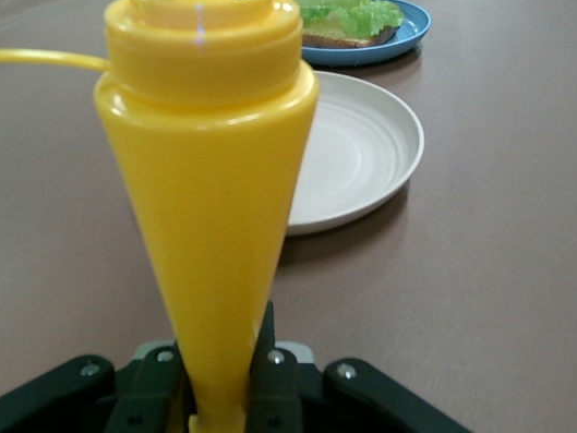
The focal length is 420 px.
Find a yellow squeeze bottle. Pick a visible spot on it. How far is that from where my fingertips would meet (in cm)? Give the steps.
Where the fingertips would meet: at (233, 326), depth ~ 16.4 cm
Yellow squeeze bottle: at (206, 94), depth ~ 7.1 cm
Forward = object depth - fingertip depth = 7.1 - 16.4 = -9.3 cm
Right of the fingertips ~ 0.2 cm
Down from the fingertips ~ -7.3 cm
Total distance = sqrt(forward**2 + right**2 + down**2) = sqrt((-9.3)**2 + 0.2**2 + (-7.3)**2) = 11.8 cm
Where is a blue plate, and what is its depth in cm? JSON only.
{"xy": [353, 53], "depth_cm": 41.7}
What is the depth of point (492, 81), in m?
0.39
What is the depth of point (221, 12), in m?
0.07
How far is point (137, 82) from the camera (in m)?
0.07
